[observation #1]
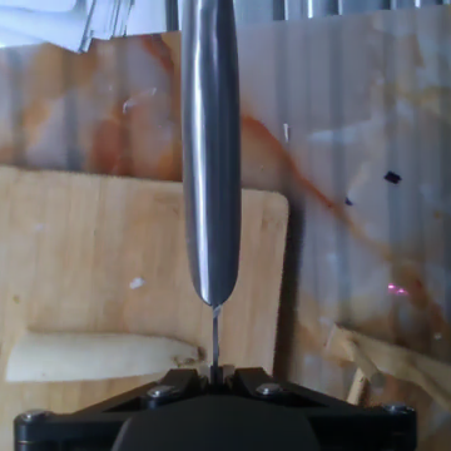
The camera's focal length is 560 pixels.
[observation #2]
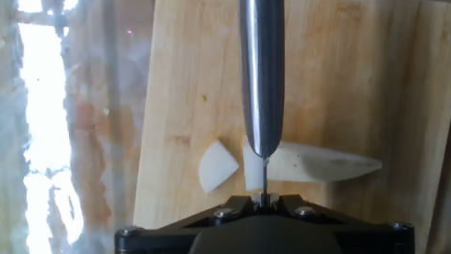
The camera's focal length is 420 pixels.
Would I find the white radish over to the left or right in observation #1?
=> left
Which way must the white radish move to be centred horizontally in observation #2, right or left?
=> left
